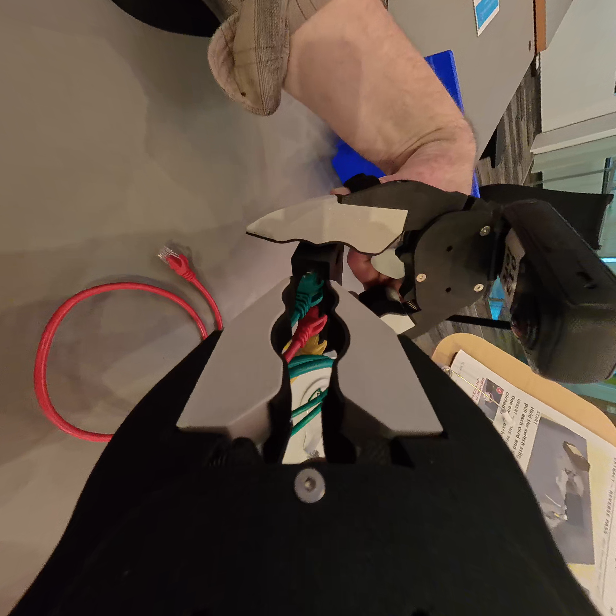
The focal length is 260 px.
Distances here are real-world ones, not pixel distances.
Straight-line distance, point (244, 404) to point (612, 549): 42.9 cm.
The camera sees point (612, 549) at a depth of 25.7 cm.
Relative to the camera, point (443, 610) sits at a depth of 3.7 cm.
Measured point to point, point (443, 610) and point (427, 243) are 15.0 cm apart.
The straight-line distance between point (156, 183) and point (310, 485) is 27.6 cm.
